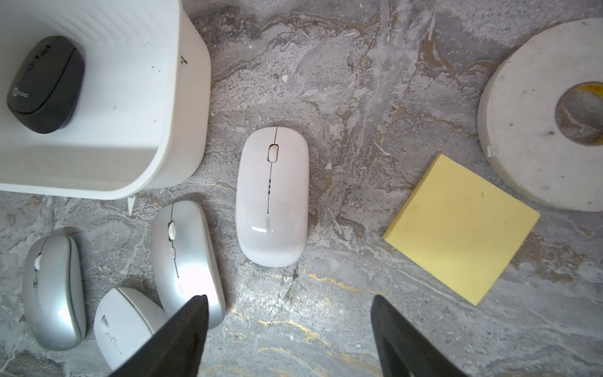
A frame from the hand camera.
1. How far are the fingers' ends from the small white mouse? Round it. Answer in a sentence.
It's 18 centimetres.
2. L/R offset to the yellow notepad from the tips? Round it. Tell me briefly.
13 centimetres to the right, approximately.
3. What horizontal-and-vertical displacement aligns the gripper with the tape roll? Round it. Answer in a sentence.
The move is 17 centimetres to the right and 6 centimetres up.
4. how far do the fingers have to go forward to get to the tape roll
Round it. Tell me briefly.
9 centimetres ahead.
